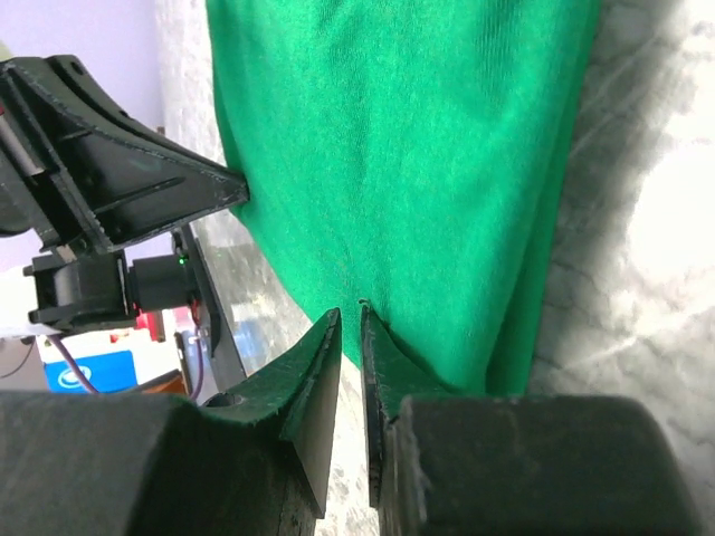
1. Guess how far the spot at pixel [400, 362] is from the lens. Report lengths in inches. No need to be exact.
4 inches
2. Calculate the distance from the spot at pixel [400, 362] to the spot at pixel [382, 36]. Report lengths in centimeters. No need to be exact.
8 centimeters
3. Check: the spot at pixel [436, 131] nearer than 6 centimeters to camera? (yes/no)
no
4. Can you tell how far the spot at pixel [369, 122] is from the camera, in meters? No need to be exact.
0.13 meters
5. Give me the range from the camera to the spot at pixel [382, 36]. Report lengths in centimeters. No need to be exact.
11 centimeters
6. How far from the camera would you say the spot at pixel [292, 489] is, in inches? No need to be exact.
3 inches
